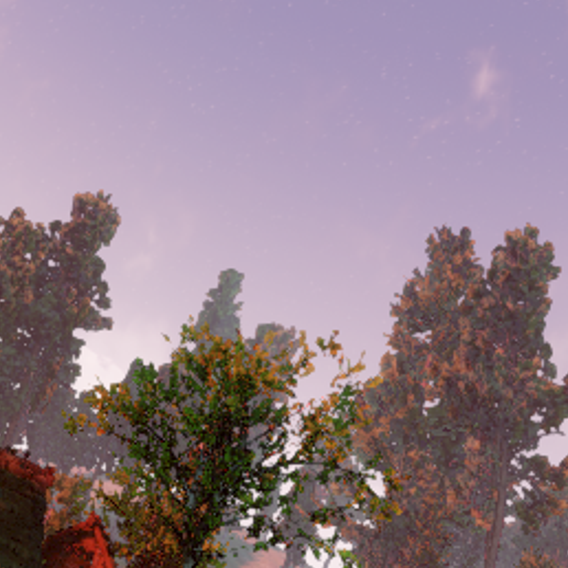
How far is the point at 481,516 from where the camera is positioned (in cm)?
8556

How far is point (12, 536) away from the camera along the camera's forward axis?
26862 millimetres

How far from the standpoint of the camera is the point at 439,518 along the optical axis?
8277 centimetres

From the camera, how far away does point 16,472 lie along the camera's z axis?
98.4ft

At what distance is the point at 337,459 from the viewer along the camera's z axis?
3147cm

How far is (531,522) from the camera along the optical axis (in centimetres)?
8336
